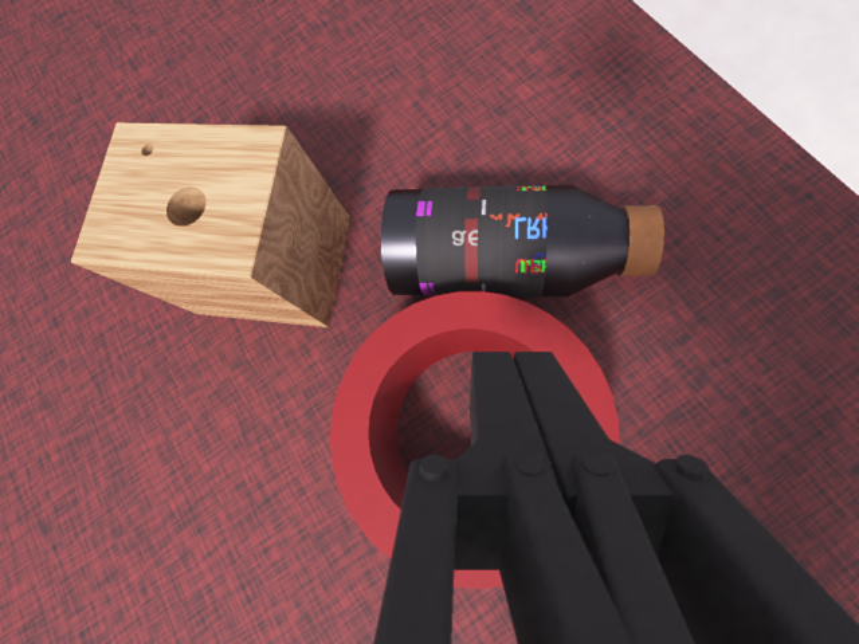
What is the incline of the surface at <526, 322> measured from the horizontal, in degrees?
0
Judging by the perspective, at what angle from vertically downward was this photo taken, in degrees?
17
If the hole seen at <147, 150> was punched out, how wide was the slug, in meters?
0.006
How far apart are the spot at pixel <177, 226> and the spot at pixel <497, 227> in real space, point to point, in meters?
0.124
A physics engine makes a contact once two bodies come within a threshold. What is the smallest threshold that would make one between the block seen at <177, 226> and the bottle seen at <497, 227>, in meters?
0.033
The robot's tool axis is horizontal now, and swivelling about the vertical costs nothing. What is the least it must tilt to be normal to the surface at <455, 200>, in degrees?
67
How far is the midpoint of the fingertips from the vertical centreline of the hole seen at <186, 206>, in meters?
0.140
